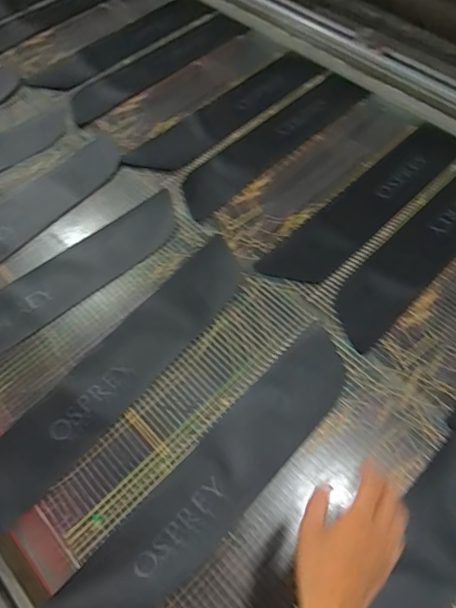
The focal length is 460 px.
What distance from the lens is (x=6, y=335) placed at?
0.762m

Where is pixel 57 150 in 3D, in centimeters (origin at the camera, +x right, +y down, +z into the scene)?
(-36.6, -32.9, 99.4)

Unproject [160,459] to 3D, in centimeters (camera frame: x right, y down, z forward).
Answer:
(-9.6, 22.1, 65.7)

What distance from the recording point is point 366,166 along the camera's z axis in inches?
37.51

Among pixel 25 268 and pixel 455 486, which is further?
pixel 25 268

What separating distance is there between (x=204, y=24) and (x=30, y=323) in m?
0.971

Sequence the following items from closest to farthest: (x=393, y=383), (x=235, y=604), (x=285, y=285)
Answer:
(x=235, y=604), (x=393, y=383), (x=285, y=285)

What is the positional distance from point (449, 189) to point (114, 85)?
31.02 inches

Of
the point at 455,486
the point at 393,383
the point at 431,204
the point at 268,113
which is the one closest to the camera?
the point at 455,486

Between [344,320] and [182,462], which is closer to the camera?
[182,462]

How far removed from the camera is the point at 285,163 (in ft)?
3.165

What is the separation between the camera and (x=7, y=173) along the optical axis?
3.075 feet

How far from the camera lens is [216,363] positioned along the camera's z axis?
28.71 inches

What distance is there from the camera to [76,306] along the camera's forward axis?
0.788 m

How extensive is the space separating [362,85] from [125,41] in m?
0.598

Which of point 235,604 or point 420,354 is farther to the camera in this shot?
point 420,354

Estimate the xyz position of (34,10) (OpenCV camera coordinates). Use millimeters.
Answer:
(-525, -797, 1259)

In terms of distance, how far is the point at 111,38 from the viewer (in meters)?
1.177

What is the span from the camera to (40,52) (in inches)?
46.85

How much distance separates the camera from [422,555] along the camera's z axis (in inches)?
24.18

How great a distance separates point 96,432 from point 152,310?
214 millimetres

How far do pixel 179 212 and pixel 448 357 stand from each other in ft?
1.756

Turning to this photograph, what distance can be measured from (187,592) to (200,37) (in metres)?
1.254
